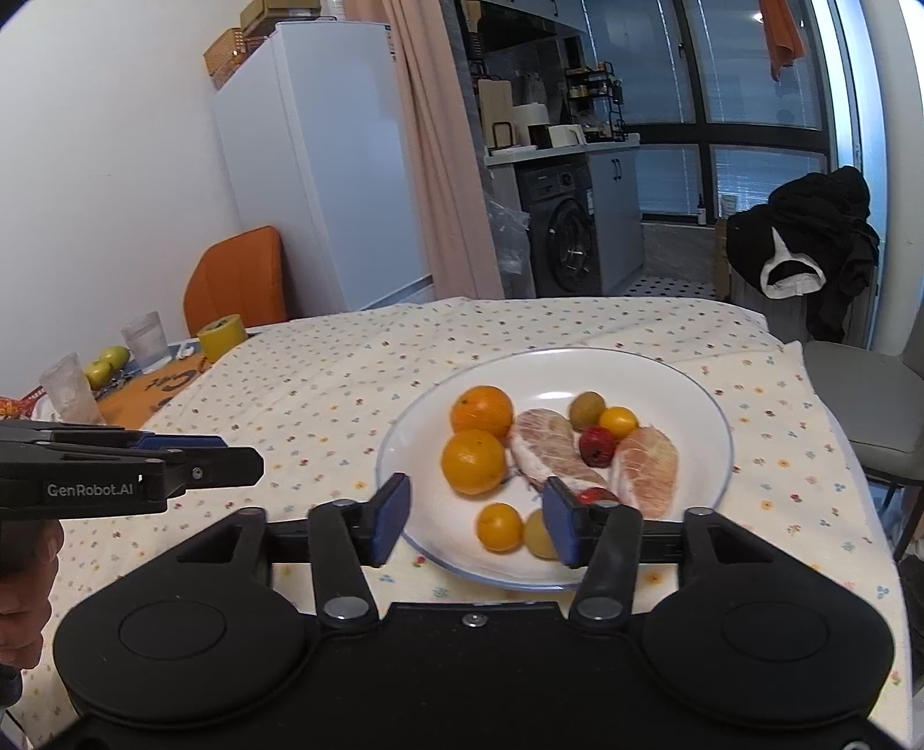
Operator: When the wrist drifts right in the image from above the orange at pixel column 473, row 462, is it going away from or toward the yellow tape roll?
Robot: away from
Operator: If I poke the yellow tape roll on its right side, will it slide toward the centre of the photo?
Robot: no
Operator: Compared with the spot now at the image centre, does the floral cloth at pixel column 312, row 392 slip out of the picture earlier or later when the camera turns left?
Robot: later
Operator: Within the frame, could more equal-width items be lined up side by side to the left of the white plate at pixel column 662, row 397 than to its right?
Robot: yes
